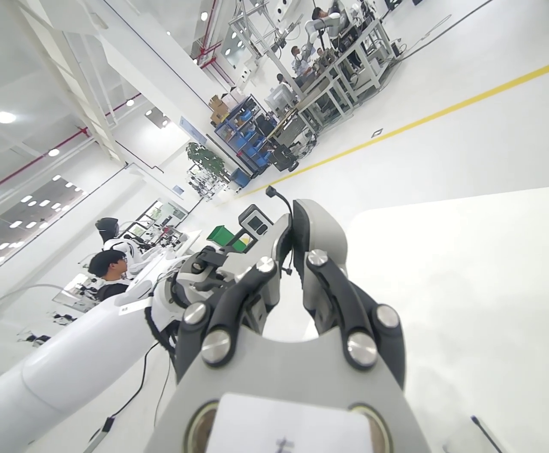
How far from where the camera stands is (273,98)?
3.891 metres

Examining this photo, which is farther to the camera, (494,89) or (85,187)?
(85,187)

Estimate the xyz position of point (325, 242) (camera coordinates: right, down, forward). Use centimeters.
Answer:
(1.8, 1.6, 9.8)

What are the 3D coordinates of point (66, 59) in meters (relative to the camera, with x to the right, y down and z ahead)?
(-4.324, -2.932, 3.636)

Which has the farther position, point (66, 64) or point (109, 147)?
point (109, 147)

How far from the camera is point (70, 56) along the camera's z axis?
143.65 inches

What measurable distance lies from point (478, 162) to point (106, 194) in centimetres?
795.6

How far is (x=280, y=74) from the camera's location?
399.4 cm

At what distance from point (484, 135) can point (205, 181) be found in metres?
6.034

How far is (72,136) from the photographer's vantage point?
552.5cm

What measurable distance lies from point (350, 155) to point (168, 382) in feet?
10.344

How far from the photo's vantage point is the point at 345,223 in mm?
1657

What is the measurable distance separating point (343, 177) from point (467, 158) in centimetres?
107.7

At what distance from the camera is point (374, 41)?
3296 millimetres

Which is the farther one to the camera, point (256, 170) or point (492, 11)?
point (256, 170)

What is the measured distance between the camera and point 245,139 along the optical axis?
470.5cm

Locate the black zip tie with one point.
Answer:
(271,193)

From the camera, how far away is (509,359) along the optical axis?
215 mm
